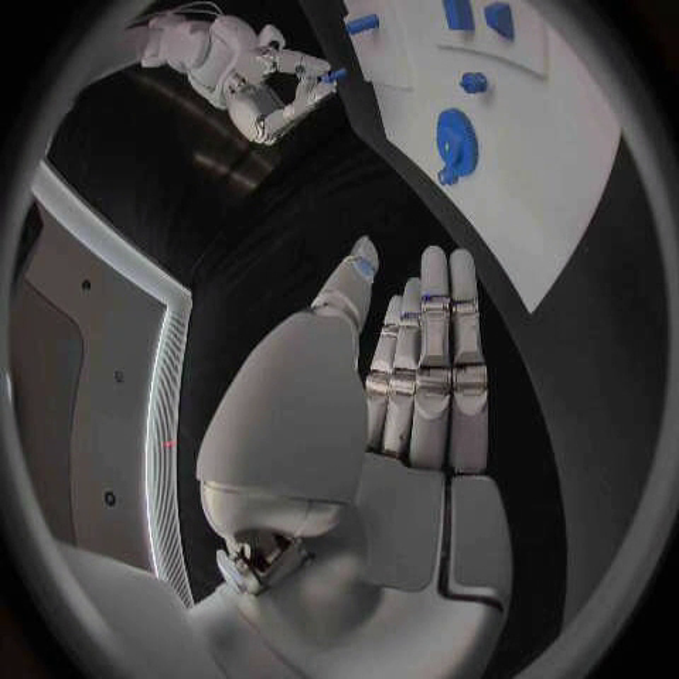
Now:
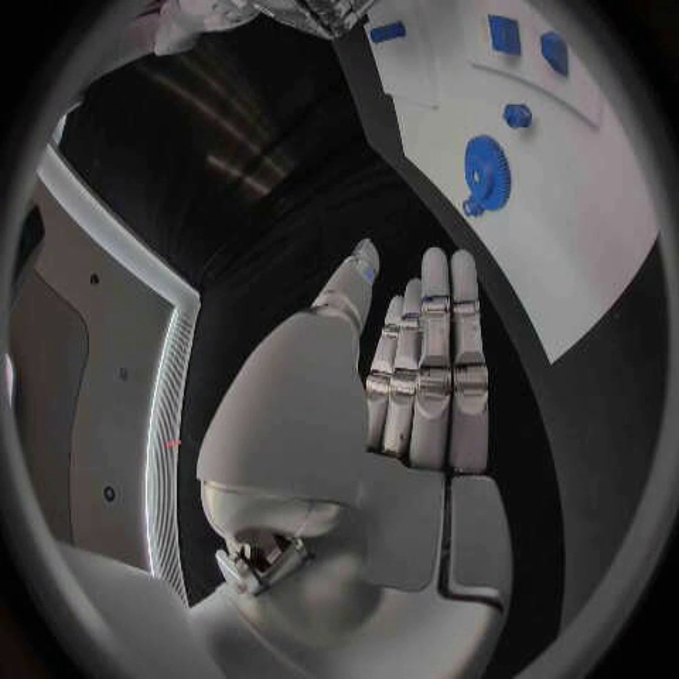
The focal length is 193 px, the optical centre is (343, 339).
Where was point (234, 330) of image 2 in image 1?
[227, 324]
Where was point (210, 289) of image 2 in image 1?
[201, 286]
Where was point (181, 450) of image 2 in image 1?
[180, 449]
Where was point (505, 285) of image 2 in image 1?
[484, 249]
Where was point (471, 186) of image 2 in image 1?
[443, 155]
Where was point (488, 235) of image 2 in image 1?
[463, 201]
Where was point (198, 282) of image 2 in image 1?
[189, 280]
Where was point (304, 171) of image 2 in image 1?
[292, 164]
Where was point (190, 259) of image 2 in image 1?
[181, 259]
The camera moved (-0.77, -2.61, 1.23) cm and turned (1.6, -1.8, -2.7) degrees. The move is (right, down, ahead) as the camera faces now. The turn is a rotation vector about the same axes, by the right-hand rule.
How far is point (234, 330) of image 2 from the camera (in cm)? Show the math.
In image 1: (227, 324)
Lens distortion: too large to triangulate
Depth ≈ 97.0 cm
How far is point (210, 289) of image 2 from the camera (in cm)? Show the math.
In image 1: (201, 286)
Lens distortion: too large to triangulate
Depth ≈ 123.6 cm
